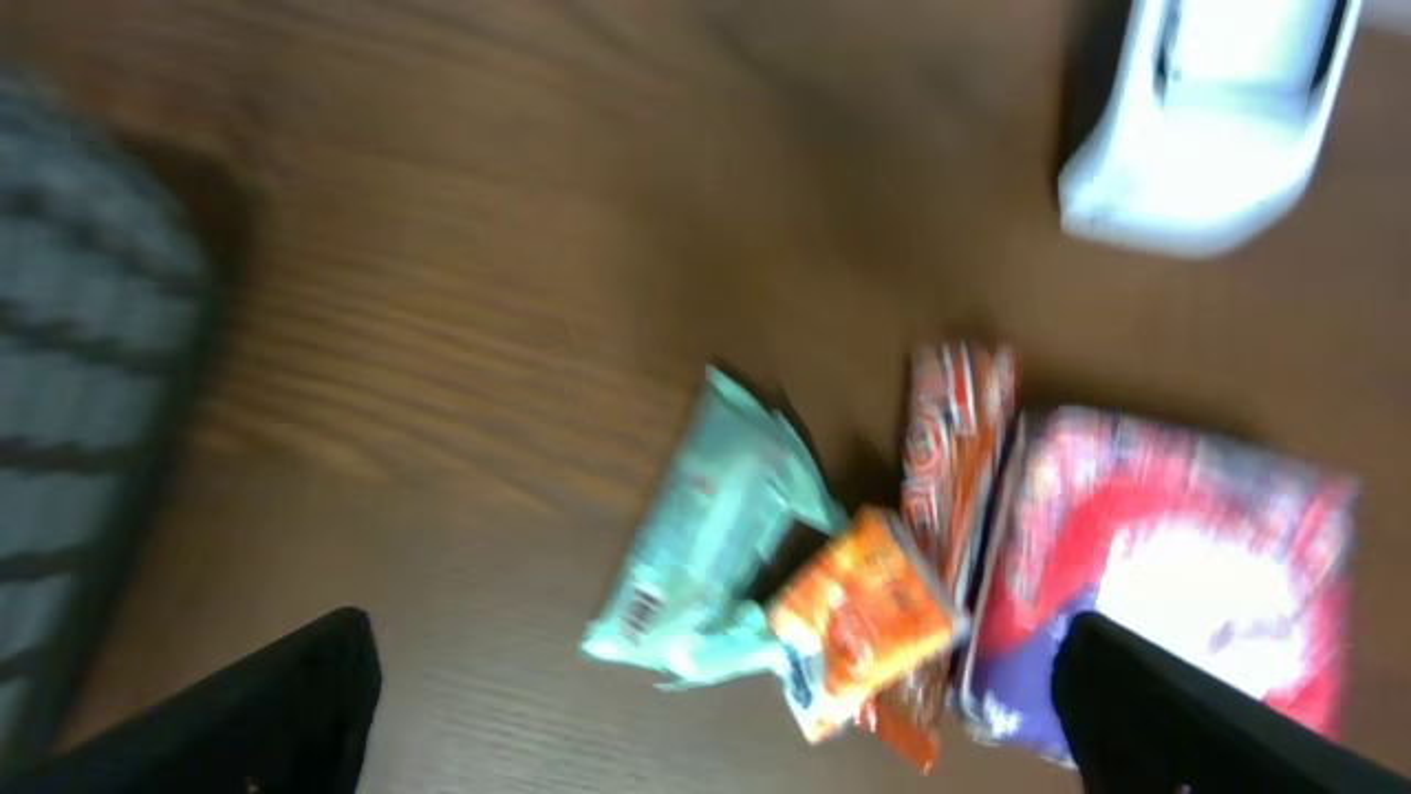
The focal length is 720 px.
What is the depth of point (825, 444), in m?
0.32
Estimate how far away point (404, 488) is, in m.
0.30
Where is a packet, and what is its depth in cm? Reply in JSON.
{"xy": [865, 618], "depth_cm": 25.3}
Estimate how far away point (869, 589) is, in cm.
25.4
